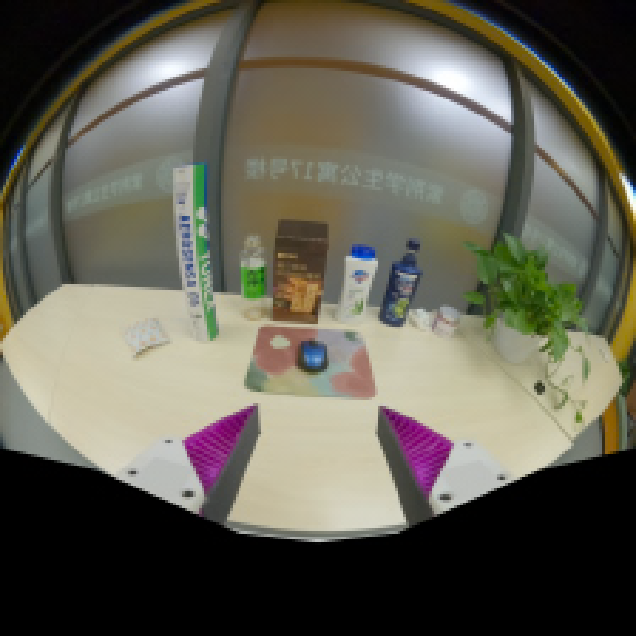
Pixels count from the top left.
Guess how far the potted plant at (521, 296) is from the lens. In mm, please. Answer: 482 mm
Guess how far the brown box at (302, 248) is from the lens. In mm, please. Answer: 522 mm
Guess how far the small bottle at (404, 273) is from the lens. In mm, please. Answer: 580 mm
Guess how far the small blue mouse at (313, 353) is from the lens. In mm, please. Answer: 492 mm
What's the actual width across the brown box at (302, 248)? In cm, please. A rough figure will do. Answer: 11 cm
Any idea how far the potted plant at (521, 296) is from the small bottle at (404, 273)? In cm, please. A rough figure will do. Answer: 34 cm
